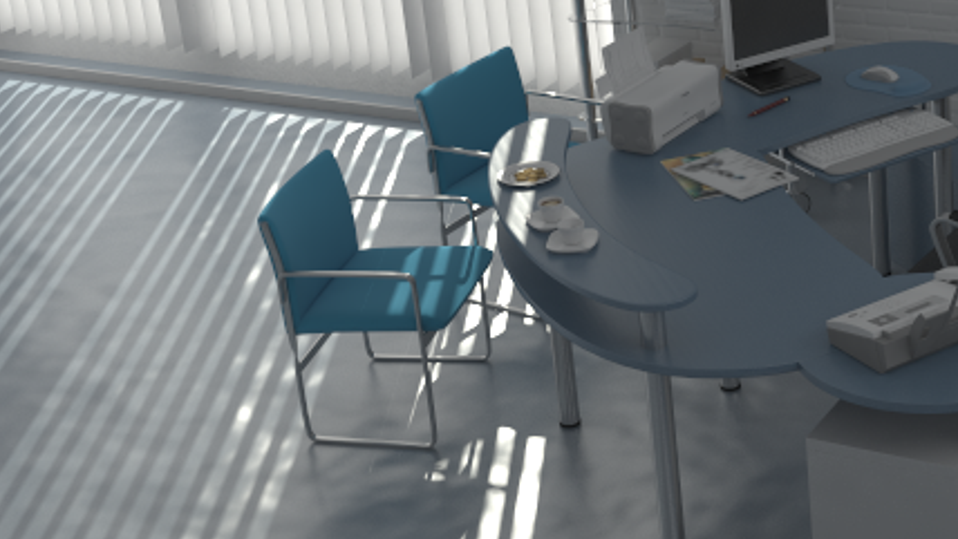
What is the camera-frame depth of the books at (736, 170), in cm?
534.2
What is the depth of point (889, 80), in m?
5.915
